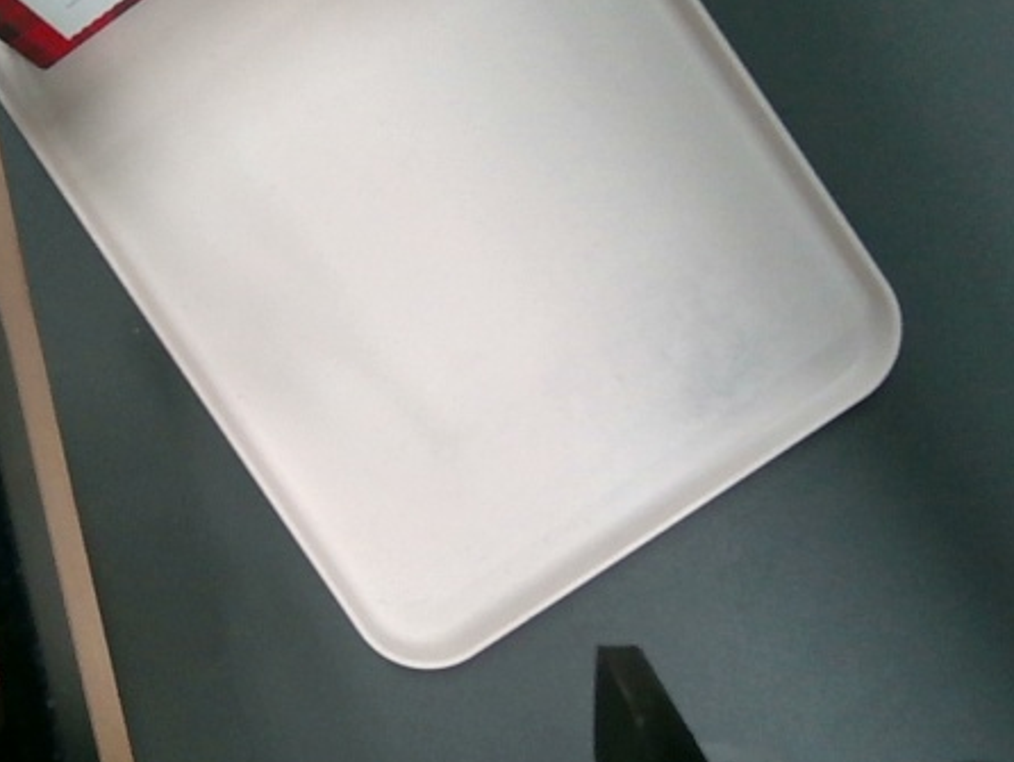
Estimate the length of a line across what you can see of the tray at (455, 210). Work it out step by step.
Physical span ≈ 26.8 cm
Edge pixels: (179, 363), (701, 14)
Span in pixels = √((701 - 179)² + (363 - 14)²) = 628 px
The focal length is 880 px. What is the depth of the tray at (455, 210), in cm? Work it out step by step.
Distance = focal length · physical span / span in pixels = 880 · 26.8 / 628 = 37.6 cm
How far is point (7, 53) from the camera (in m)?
0.381
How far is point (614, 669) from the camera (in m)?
0.125
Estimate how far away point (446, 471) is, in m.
0.383
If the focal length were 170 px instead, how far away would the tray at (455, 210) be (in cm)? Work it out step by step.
Distance = focal length · physical span / span in pixels = 170 · 26.8 / 628 = 7.3 cm
